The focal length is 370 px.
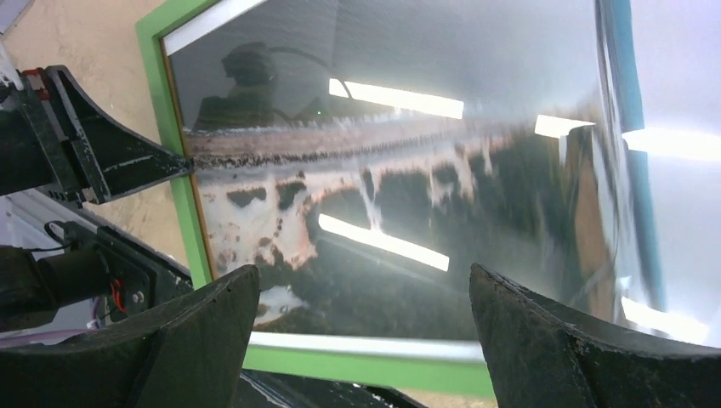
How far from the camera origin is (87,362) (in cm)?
5.7

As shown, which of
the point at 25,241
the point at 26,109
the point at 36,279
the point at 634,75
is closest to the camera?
the point at 634,75

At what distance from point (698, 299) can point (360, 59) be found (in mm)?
239

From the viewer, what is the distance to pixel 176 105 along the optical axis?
34.9 centimetres

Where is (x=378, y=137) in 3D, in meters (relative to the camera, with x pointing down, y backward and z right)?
(-0.050, -0.256, 0.008)

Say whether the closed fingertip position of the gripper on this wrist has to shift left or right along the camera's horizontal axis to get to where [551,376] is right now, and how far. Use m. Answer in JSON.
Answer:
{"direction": "right", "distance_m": 0.043}

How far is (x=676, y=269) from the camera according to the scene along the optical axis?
189 millimetres

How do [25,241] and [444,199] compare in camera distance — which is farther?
[25,241]

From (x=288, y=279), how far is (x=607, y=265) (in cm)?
23.2

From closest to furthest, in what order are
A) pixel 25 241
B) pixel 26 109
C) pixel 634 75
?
pixel 634 75
pixel 26 109
pixel 25 241

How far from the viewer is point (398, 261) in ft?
0.866

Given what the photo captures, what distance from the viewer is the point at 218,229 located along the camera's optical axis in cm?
34.9

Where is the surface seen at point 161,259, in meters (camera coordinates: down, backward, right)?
(0.058, -0.423, -0.237)

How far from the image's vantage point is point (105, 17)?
394 mm

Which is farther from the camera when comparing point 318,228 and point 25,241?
point 25,241

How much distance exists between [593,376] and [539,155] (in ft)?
0.544

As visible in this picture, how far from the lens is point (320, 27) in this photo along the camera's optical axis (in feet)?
0.871

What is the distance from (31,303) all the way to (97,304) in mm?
124

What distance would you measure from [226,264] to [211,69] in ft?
0.584

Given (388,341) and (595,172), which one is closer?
(595,172)

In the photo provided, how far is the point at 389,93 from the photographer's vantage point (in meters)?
0.248

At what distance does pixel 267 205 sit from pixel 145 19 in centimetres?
22.3

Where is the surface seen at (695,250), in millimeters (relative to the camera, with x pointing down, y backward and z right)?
(21, -184, 165)

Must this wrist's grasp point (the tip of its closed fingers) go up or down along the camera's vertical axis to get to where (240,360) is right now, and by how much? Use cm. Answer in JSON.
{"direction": "down", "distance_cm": 2.6}

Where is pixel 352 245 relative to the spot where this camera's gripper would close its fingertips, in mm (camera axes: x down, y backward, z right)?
(1, -132, -9)

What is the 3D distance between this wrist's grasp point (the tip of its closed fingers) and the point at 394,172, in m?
0.120

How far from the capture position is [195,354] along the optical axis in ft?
0.304
